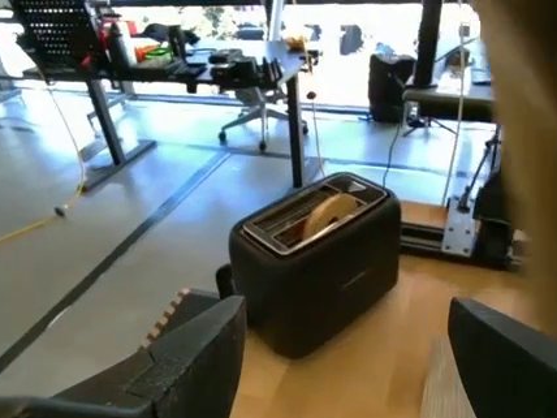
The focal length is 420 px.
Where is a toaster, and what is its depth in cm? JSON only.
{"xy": [316, 261], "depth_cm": 51.2}
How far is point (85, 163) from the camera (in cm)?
297.9
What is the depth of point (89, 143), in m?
3.149
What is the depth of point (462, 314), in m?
0.098
